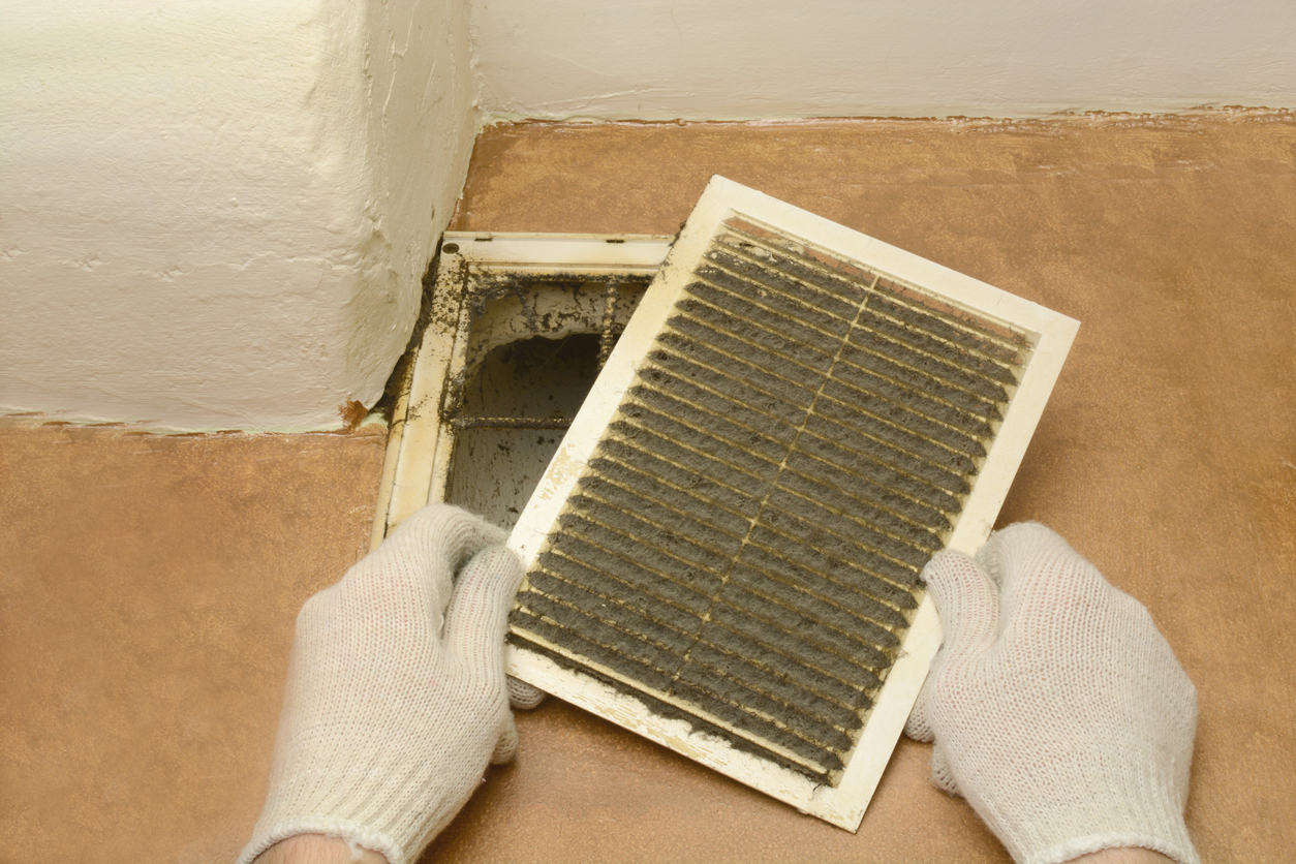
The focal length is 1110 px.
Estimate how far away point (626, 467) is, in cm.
48.7
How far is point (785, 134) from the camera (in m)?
0.631
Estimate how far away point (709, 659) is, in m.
0.457
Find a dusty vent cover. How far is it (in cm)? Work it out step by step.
Location: (779, 494)
Endpoints: (665, 742), (893, 250)
Apparent span = sqrt((893 - 665)^2 + (742 - 250)^2) = 542 px
Real span ≈ 23.5 cm
Distance = focal length * real span / apparent span = 1110 * 23.5 / 542 = 48.1 cm
